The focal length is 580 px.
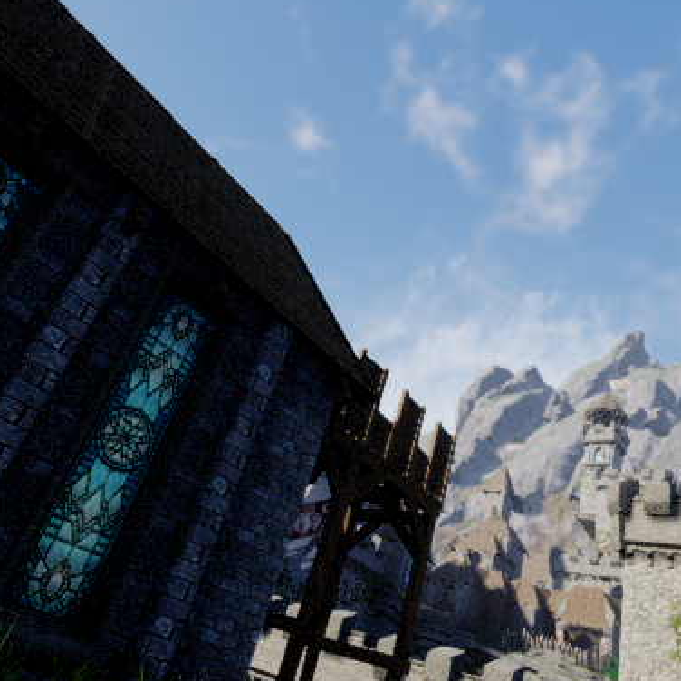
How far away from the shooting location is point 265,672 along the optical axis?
1299 inches

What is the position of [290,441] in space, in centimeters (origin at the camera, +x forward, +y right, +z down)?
(1007, -88, 179)

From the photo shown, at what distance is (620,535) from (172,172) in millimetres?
32933

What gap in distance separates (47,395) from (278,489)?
13.9 feet

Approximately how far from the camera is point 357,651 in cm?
1506

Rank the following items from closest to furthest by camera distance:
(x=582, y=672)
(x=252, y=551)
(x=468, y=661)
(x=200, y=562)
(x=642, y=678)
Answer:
(x=200, y=562)
(x=252, y=551)
(x=642, y=678)
(x=582, y=672)
(x=468, y=661)

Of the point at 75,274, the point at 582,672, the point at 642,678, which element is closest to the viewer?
the point at 75,274

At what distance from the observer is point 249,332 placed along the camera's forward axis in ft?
31.0

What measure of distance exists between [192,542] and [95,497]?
1.44 metres

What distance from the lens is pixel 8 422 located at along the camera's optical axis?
6.33 metres

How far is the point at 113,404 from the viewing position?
7.76 m

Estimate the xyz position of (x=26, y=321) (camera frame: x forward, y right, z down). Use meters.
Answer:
(6.87, -3.72, -0.20)

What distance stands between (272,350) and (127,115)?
170 inches

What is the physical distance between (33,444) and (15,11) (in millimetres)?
5904

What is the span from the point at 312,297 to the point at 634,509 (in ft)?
97.7

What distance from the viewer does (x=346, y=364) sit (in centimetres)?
1092

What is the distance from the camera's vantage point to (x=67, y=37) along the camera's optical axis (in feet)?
30.0

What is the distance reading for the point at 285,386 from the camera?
10165mm

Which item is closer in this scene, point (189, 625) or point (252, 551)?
point (189, 625)

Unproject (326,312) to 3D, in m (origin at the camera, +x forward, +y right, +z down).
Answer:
(11.92, -0.29, -0.54)

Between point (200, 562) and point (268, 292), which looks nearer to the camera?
point (200, 562)

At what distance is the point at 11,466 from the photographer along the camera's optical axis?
6.50 m

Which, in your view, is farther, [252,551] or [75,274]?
[252,551]
